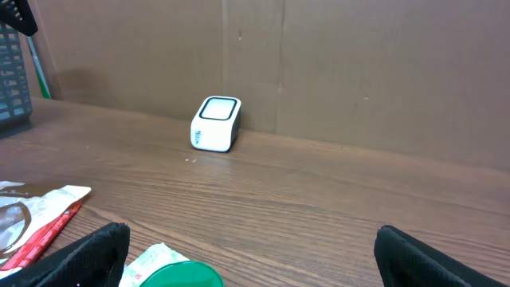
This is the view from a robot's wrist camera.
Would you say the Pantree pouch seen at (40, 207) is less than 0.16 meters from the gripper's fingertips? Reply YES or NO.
NO
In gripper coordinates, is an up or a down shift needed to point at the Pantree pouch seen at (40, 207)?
down
